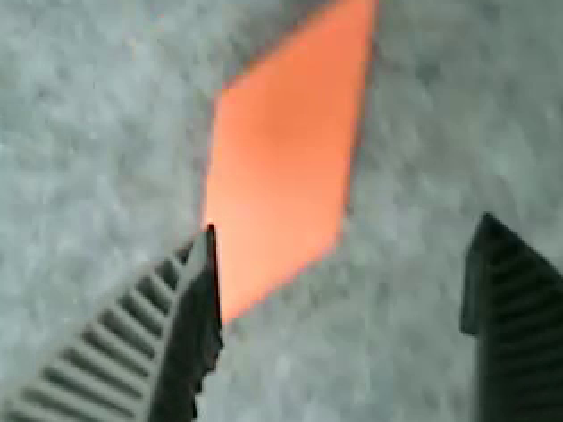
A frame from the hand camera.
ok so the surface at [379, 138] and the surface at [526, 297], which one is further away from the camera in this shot surface at [379, 138]
